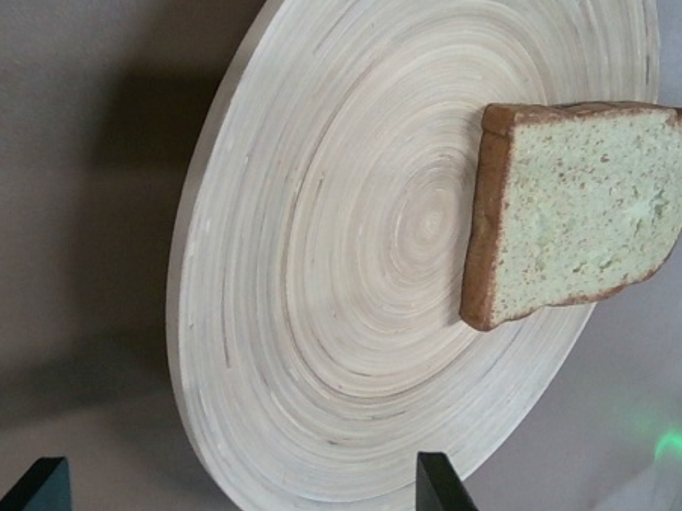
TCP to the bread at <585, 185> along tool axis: 14.2 centimetres
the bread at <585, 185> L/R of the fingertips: Right
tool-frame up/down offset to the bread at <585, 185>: Up by 8.1 centimetres
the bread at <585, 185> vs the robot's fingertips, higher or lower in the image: Higher
